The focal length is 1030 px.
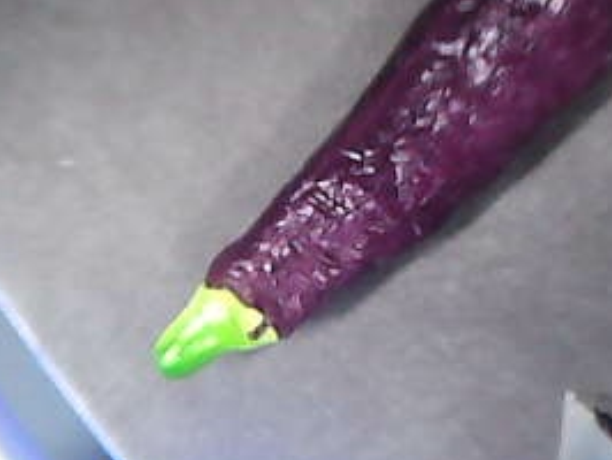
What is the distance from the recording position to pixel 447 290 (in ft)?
0.90

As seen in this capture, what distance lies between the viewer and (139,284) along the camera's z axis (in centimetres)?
29.6

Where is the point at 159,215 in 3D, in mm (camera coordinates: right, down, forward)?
(-42, -4, 296)

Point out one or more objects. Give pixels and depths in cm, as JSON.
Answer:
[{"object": "eggplant", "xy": [459, 86], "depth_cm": 24.6}]

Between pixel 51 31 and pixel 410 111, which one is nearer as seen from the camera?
pixel 410 111

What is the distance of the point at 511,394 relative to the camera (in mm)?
268

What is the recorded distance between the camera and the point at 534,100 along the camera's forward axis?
0.25 meters

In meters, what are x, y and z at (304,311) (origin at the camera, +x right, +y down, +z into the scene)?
(0.000, 0.020, 0.259)

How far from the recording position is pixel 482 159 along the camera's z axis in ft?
0.82

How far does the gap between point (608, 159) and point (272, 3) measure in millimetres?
100

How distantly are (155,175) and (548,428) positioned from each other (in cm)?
12.7

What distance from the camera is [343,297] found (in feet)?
0.92

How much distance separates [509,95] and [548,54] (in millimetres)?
12

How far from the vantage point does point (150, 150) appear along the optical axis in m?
0.30

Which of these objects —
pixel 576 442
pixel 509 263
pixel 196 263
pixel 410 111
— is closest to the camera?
pixel 576 442

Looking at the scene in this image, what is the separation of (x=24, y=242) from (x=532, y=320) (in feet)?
0.48

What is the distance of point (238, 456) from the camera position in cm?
28.4

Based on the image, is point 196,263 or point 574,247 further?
point 196,263
